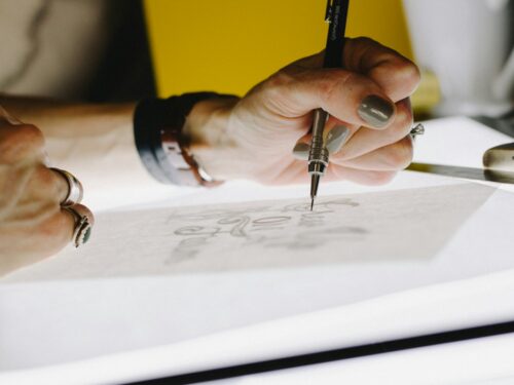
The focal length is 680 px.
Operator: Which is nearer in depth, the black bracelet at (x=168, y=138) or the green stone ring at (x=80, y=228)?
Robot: the green stone ring
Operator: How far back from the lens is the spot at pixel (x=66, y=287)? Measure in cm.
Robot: 34.5 centimetres
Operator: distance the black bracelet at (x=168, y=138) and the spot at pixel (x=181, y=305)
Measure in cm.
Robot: 14.7 centimetres
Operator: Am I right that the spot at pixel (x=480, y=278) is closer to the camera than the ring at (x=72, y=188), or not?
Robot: yes
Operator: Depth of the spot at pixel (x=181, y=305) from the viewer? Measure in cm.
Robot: 32.5 centimetres
